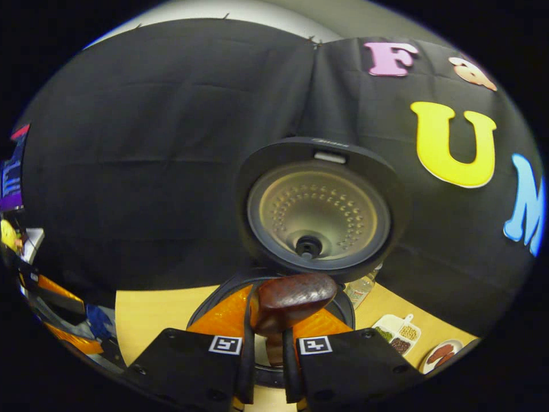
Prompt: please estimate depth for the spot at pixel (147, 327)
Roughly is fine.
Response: The depth is 247 mm.

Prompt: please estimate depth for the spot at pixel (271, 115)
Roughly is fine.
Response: The depth is 739 mm.

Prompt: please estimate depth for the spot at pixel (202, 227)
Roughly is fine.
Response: The depth is 769 mm.

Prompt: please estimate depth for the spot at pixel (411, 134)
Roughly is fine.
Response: The depth is 458 mm.

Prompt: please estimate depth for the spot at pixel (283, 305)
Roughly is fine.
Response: The depth is 64 mm.

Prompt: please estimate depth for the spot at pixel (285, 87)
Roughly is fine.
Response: The depth is 712 mm.

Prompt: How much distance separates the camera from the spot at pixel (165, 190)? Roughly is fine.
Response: It's 660 mm away.

